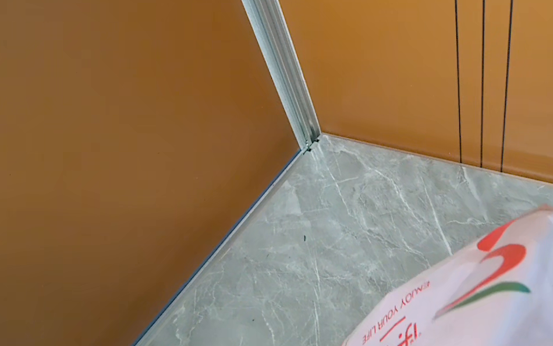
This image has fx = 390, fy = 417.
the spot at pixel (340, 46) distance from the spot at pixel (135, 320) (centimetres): 54
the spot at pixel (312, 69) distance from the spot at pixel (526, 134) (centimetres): 41
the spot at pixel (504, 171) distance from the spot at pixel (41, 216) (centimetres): 68
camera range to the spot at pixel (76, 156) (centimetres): 58
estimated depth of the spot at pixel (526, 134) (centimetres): 55
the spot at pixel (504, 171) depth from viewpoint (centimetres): 61
